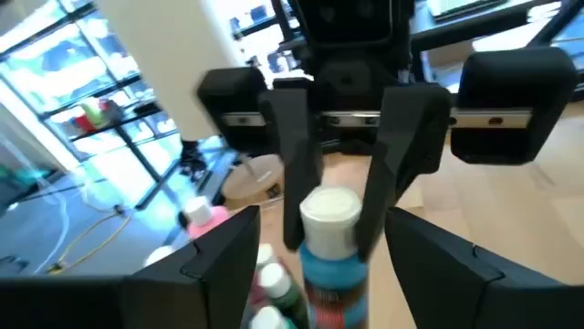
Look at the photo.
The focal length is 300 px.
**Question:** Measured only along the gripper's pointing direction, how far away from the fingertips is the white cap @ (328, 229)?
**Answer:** 0.2 inches.

